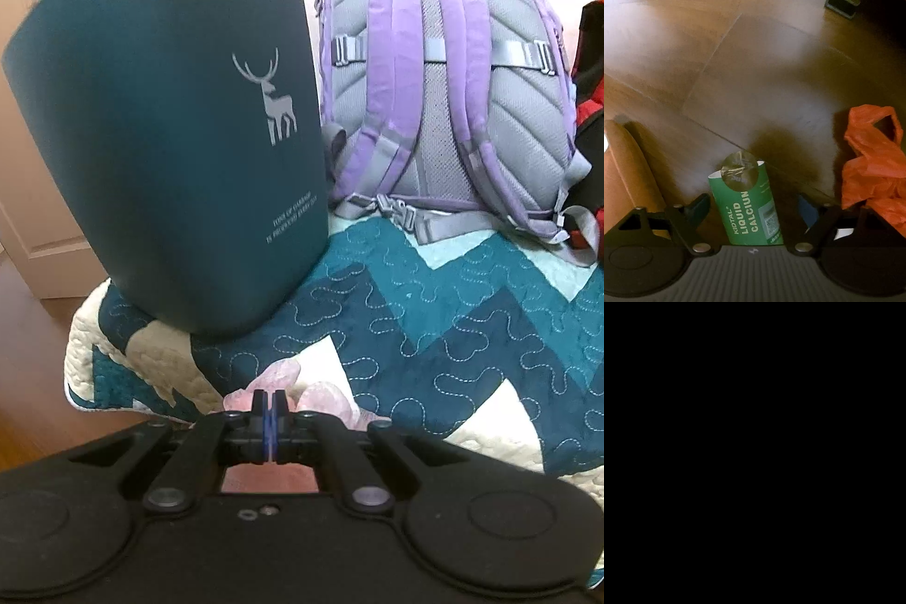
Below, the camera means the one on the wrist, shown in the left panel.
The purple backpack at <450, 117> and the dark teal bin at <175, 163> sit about 31.1 cm from each other.
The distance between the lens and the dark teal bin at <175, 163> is 17.4 cm.
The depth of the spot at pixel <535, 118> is 27.4 cm.
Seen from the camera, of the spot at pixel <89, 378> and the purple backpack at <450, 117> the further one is the spot at pixel <89, 378>.
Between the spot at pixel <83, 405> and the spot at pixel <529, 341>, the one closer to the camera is the spot at pixel <529, 341>.
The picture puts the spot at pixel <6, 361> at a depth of 85.1 cm.
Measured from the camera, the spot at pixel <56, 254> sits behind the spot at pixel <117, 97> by 76.4 cm.
